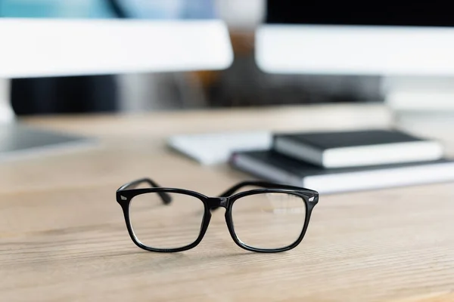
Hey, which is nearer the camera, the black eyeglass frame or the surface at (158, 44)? the black eyeglass frame
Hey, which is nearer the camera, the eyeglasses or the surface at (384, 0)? the eyeglasses
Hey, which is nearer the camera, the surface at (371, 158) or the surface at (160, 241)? the surface at (160, 241)
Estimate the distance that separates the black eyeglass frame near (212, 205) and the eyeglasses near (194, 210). about 91mm
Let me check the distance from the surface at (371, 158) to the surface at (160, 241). about 242mm
